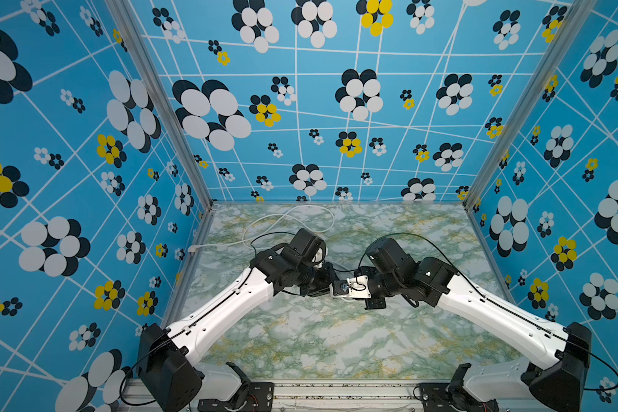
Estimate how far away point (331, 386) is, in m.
0.785
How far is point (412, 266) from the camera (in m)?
0.564
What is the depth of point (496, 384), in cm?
54.7
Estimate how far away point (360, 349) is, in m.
0.836
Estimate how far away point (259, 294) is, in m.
0.493
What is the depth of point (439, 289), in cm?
48.5
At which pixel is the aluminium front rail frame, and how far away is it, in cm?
(400, 411), 73.3 cm
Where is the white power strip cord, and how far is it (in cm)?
(192, 249), 107.9 cm
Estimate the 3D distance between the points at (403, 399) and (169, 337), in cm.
65.4
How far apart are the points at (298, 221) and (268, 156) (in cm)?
29.0
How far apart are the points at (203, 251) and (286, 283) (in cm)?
65.6
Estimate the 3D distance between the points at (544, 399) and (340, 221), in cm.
83.2
